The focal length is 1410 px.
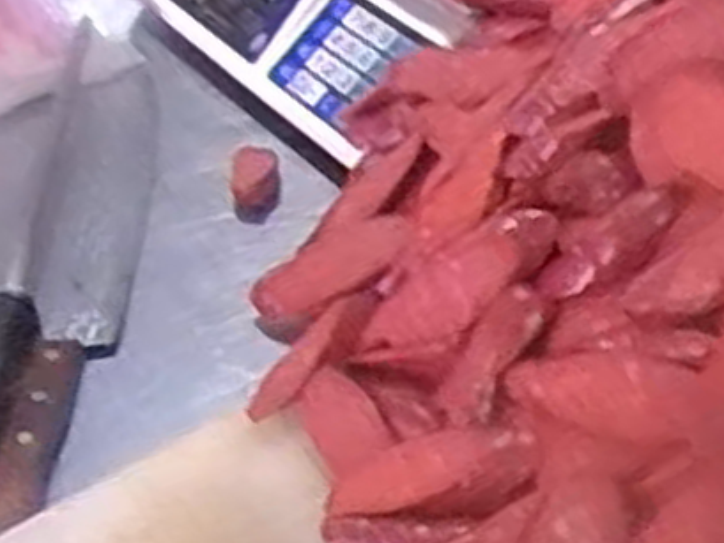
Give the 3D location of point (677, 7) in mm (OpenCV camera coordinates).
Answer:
(154, -129, 685)

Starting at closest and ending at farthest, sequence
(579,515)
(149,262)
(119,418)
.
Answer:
(579,515)
(119,418)
(149,262)

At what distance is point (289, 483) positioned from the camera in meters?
0.659

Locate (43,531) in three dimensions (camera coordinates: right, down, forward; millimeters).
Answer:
(-146, 120, 655)

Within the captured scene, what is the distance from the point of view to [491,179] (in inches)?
27.82

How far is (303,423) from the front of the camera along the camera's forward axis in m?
0.681

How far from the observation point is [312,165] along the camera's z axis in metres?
0.880

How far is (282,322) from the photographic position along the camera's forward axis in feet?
2.487

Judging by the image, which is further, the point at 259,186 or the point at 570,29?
the point at 259,186

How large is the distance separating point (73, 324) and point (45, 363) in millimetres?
37

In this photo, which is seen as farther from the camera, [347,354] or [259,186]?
[259,186]

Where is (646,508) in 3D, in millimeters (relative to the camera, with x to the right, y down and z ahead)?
(118, 98, 577)

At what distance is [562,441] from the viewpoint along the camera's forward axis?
23.63 inches

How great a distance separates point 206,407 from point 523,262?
0.191 m

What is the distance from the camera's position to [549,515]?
578 millimetres

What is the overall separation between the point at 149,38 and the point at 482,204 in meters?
0.360

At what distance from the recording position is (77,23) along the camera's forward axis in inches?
38.38

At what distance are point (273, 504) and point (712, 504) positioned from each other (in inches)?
8.03

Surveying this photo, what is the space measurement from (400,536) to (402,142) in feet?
0.865

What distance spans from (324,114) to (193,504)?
1.006ft

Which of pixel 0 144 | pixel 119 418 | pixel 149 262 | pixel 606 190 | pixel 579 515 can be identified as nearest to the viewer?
pixel 579 515

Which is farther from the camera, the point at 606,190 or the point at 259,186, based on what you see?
the point at 259,186

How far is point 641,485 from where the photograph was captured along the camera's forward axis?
1.900ft
